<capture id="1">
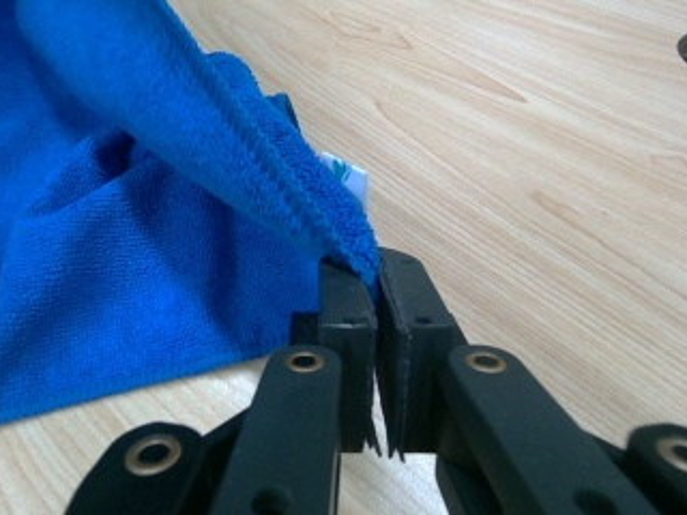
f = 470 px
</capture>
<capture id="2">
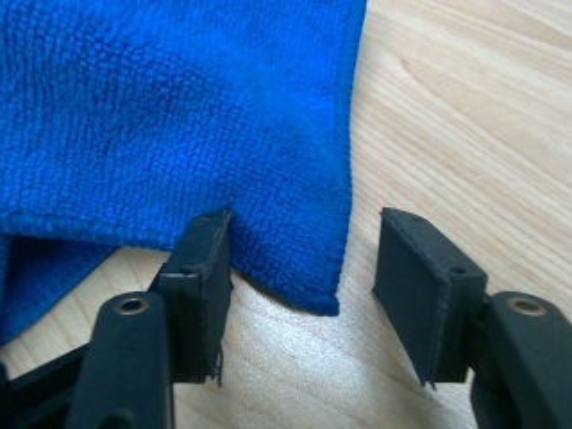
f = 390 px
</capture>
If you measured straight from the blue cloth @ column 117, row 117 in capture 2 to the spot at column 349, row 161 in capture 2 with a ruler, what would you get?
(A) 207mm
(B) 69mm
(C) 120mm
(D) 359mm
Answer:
B
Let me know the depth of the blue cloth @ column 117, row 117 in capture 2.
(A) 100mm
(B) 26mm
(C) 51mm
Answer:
A
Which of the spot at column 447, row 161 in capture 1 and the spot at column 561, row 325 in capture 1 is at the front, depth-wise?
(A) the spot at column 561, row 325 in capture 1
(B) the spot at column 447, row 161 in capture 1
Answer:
A
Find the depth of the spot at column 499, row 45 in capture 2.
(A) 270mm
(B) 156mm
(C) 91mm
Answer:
B
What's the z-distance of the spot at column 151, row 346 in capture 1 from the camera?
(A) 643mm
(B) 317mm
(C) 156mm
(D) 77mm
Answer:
C
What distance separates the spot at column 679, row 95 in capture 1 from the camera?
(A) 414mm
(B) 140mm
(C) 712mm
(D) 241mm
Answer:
D
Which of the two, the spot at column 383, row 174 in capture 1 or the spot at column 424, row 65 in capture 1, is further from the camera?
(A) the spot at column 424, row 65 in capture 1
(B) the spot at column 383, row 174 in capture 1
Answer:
A
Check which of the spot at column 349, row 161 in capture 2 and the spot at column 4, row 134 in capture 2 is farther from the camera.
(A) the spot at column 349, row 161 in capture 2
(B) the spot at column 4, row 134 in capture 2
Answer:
A
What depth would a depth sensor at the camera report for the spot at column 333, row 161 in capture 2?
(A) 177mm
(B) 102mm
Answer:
B
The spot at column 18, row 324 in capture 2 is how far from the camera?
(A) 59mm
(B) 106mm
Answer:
B
